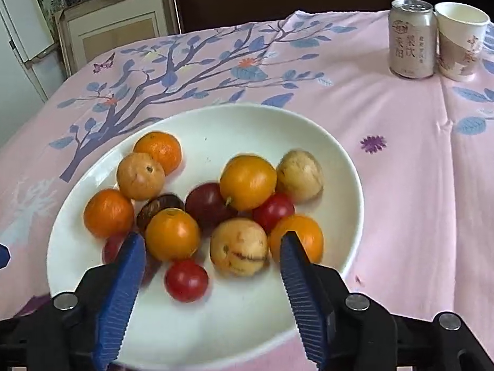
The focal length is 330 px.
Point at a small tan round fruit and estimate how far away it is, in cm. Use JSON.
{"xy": [239, 241], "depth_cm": 20.2}
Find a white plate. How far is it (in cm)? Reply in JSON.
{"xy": [242, 318], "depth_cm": 19.3}
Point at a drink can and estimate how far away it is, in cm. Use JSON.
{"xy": [411, 18], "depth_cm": 30.3}
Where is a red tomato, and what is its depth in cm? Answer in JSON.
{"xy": [186, 280], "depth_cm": 20.1}
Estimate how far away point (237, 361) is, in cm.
14.8
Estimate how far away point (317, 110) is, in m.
0.350
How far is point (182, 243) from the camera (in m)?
0.216
